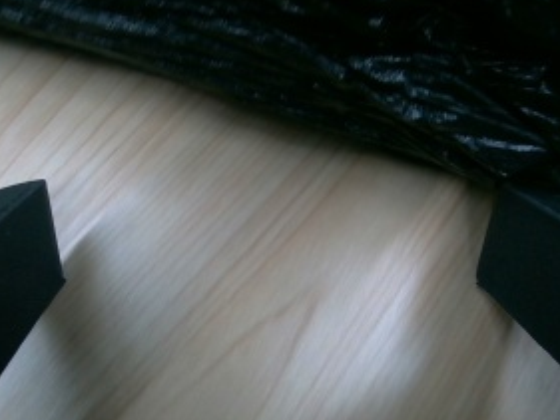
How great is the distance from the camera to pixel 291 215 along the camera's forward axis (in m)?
0.10

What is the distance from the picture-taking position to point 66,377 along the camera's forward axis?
8.6 cm

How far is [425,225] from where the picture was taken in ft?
0.35

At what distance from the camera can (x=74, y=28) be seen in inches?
3.66

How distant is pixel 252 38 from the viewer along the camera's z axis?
85mm

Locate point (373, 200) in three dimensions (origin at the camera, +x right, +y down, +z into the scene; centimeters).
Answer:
(2.3, -0.2, 10.8)

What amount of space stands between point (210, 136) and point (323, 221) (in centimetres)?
3.6

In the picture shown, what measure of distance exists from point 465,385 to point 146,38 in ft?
0.33

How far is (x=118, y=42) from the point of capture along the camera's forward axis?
93 mm

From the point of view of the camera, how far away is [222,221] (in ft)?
0.33

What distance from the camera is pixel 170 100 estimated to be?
11.3 cm

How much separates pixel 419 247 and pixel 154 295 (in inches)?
2.45

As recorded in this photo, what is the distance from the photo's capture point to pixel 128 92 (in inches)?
4.44

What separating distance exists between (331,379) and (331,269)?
0.02 m

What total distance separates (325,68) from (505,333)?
0.07 m

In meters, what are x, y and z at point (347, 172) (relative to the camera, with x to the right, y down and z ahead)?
(0.017, -0.009, 0.110)

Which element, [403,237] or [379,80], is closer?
[379,80]

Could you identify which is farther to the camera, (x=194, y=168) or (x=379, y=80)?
(x=194, y=168)

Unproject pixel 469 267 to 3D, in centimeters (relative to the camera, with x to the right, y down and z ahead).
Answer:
(4.4, 1.3, 10.4)

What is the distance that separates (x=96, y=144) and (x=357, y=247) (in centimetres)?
6.9
